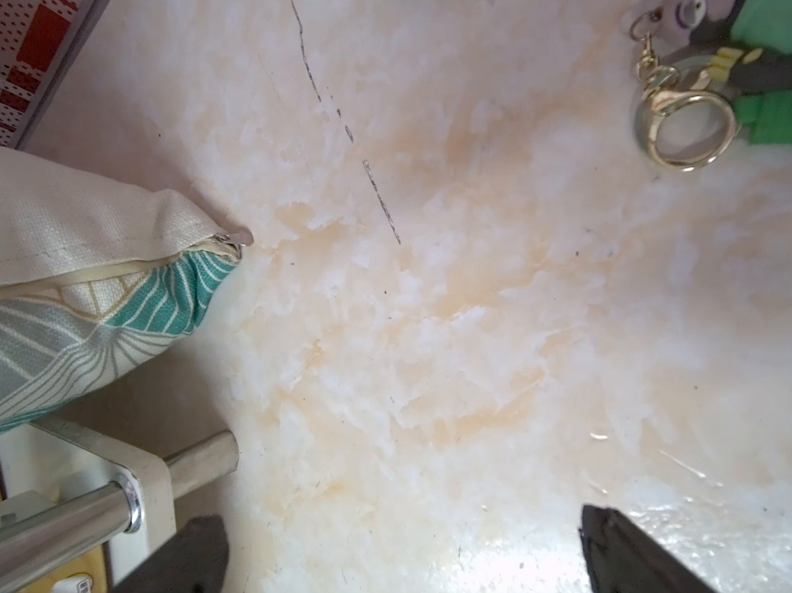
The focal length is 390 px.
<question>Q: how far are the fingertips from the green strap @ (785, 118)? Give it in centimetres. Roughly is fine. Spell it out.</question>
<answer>fifteen centimetres</answer>
